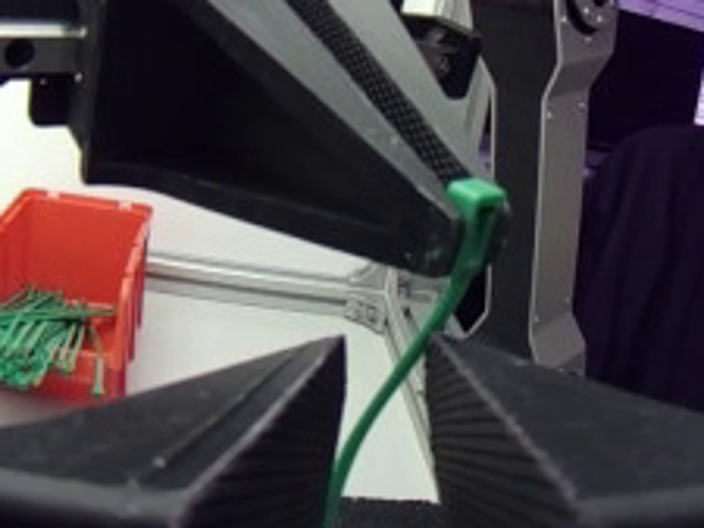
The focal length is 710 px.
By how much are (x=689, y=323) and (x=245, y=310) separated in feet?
2.375

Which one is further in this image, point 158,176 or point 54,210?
point 54,210

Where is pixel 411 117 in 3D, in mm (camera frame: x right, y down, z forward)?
(10, -25, 117)

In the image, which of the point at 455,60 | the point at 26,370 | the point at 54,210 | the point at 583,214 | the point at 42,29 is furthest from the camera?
the point at 583,214

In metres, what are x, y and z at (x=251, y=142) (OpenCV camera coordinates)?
(-0.019, -0.023, 0.133)

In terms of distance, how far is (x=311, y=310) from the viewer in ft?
2.776

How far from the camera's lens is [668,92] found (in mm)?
1833

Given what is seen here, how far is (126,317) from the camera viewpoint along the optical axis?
21.54 inches

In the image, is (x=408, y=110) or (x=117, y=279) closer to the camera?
(x=408, y=110)

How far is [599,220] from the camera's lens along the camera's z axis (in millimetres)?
1026

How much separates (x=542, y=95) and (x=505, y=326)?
14.6 centimetres

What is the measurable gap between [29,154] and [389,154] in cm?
79.3

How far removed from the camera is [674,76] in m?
1.819

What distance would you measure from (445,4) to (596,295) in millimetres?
515

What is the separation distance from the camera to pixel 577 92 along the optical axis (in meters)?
0.349

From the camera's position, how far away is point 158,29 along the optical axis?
127 millimetres

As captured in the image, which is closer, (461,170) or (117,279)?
(461,170)

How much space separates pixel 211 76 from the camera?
13.5 cm

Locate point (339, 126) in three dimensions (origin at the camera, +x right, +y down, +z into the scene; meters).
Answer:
(-0.002, -0.021, 0.106)

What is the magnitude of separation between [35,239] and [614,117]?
1620 millimetres

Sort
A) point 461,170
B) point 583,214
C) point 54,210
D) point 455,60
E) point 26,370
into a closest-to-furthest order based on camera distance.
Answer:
point 461,170 → point 455,60 → point 26,370 → point 54,210 → point 583,214

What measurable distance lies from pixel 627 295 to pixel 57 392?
0.826m

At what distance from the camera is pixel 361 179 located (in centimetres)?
10.7
